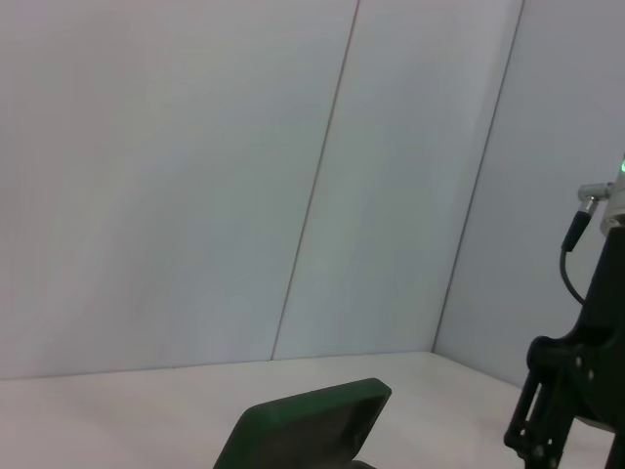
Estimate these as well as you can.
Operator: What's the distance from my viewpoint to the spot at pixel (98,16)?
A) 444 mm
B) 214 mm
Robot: A) 444 mm
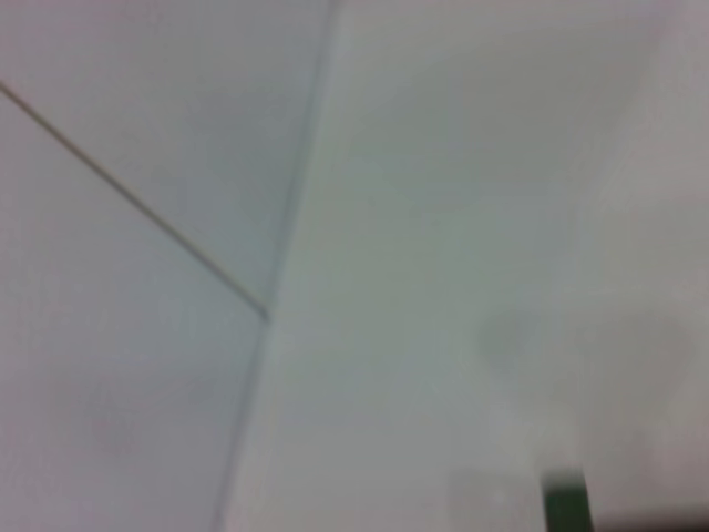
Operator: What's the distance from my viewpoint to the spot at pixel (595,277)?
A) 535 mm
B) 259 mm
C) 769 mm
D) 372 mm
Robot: D) 372 mm
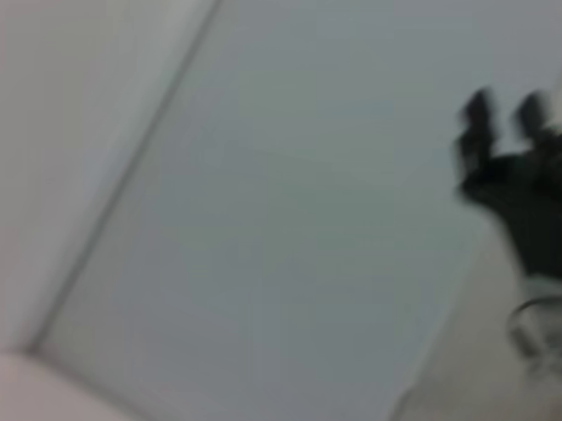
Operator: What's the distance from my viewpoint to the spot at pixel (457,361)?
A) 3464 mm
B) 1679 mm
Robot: B) 1679 mm
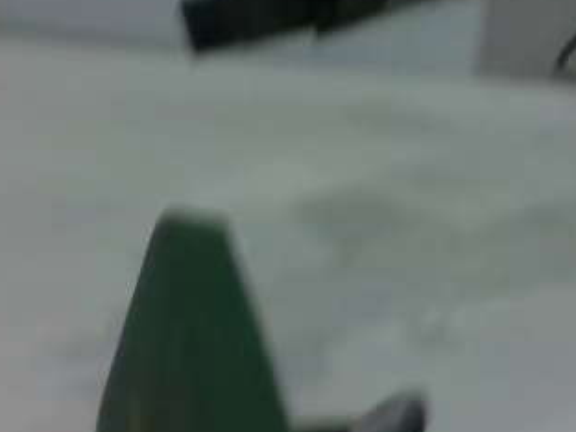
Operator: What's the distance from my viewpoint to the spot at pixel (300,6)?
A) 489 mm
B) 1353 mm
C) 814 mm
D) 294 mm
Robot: D) 294 mm
